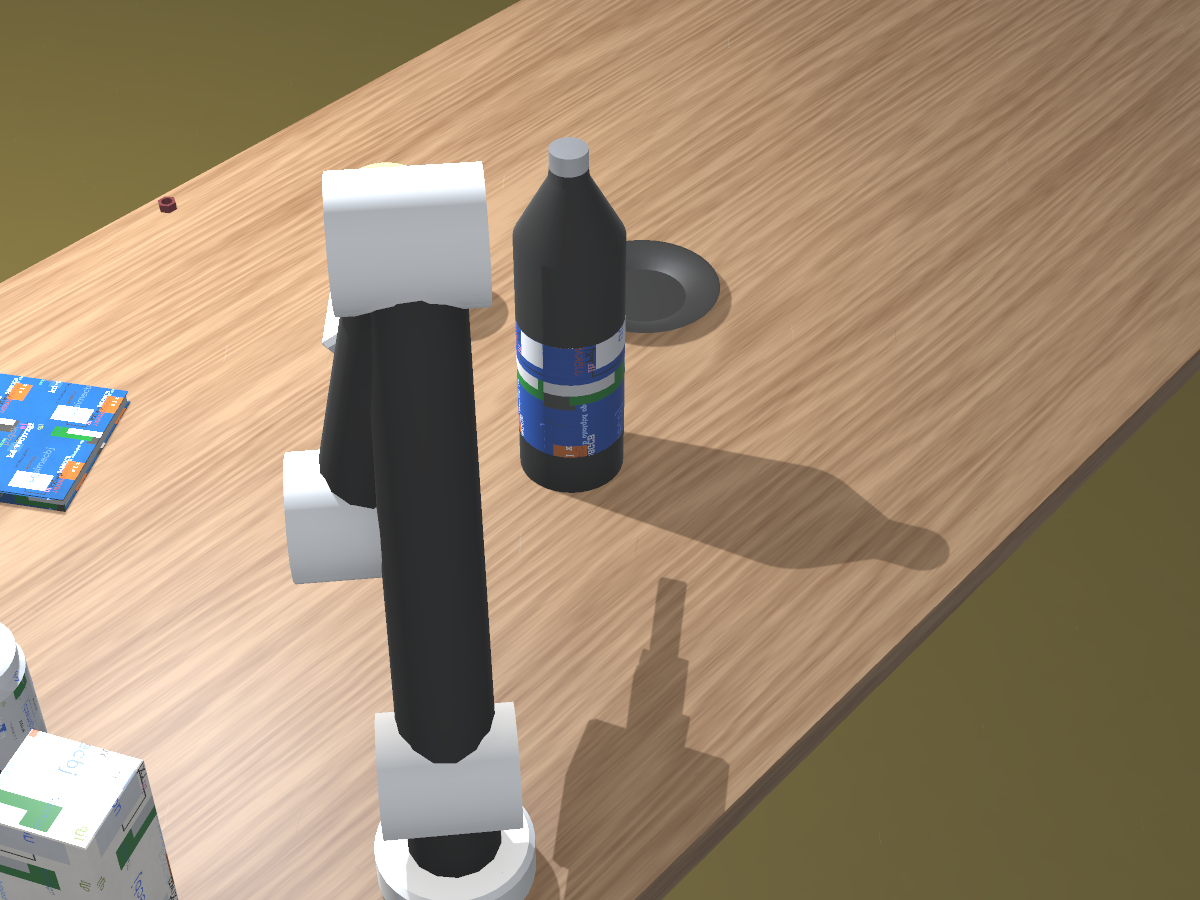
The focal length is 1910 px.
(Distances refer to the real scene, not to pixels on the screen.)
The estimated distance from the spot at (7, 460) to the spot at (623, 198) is 66 cm.
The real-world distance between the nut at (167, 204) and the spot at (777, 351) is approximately 63 cm.
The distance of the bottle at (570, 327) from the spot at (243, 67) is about 232 cm.
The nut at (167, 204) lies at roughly 189 cm from the camera.
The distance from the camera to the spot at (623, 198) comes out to 191 cm.
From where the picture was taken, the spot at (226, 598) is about 150 cm away.
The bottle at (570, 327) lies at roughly 148 cm from the camera.
